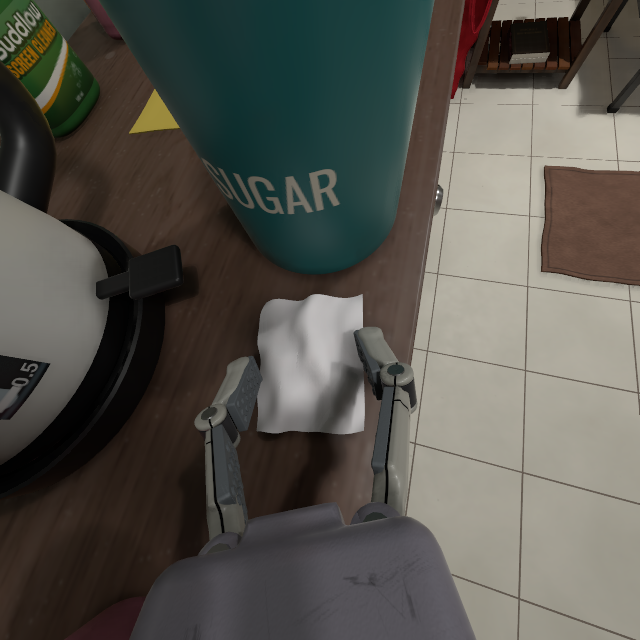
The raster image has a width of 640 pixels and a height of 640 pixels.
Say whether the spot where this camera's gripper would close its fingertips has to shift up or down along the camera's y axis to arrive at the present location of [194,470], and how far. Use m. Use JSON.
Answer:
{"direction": "down", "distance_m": 0.060}

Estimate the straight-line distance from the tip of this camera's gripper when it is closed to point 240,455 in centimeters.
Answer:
6.7

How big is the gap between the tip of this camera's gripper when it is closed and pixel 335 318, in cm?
4.6

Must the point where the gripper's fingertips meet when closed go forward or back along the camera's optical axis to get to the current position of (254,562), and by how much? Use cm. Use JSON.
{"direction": "back", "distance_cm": 8.0}

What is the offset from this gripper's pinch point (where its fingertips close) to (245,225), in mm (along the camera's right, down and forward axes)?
(-35, -76, 24)

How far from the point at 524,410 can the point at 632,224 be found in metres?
0.791

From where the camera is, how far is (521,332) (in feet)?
2.963

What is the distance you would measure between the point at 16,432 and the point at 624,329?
1.333 m

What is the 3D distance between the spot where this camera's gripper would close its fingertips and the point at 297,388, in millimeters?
28

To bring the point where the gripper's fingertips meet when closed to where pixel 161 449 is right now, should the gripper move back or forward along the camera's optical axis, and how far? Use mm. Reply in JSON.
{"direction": "forward", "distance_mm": 28}

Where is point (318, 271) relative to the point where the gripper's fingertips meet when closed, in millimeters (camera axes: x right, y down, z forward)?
(5, -54, 43)

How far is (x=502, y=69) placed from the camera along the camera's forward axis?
1183mm

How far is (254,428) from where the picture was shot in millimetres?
152

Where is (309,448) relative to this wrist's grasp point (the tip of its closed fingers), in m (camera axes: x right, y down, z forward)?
(0.001, 0.045, 0.017)

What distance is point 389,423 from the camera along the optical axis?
0.079 meters

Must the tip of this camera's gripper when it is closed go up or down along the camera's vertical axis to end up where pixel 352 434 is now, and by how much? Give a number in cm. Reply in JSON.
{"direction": "down", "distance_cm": 3.7}

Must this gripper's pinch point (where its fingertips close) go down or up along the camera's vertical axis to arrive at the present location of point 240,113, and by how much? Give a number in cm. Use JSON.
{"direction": "up", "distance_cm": 8.5}

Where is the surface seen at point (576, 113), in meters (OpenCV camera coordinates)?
(1.092, -0.879, 1.151)

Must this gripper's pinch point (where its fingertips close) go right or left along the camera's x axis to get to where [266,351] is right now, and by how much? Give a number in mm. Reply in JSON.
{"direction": "left", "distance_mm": 25}

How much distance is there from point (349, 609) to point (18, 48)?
15.54 inches
